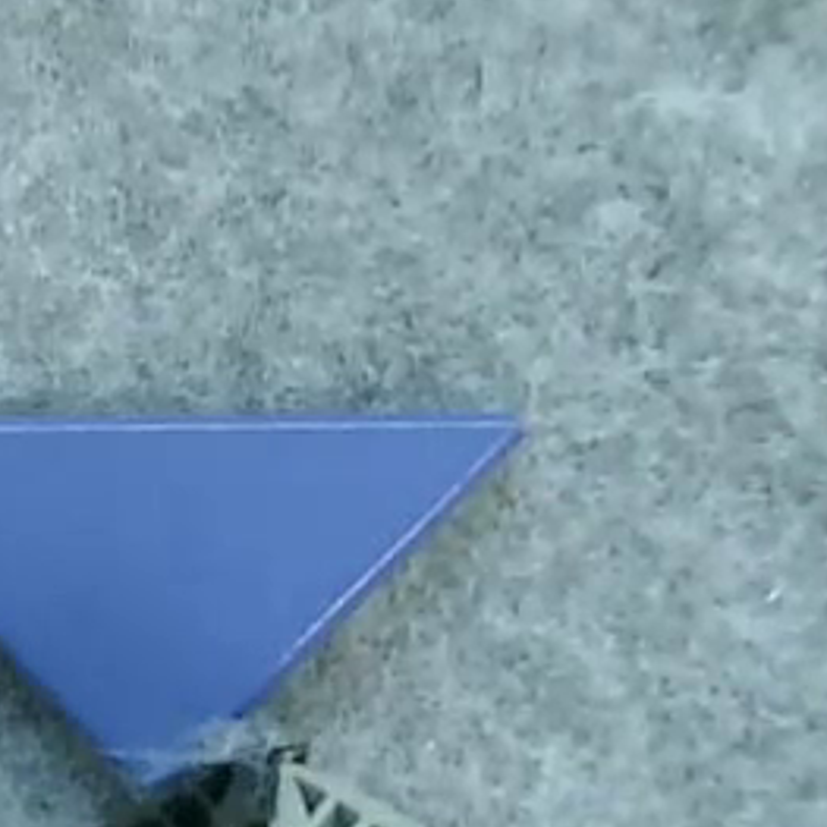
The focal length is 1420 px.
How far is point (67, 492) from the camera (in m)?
0.121
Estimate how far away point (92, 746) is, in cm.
12.2
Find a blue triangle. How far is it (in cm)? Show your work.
Location: (161, 567)
Opposite edges: (160, 424), (162, 776)
Span in pixels = √((162 - 160)² + (776 - 424)²) = 352 px
Physical span ≈ 3.0 cm
Distance = focal length · physical span / span in pixels = 1420 · 3.0 / 352 = 12.1 cm
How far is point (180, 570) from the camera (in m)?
0.121
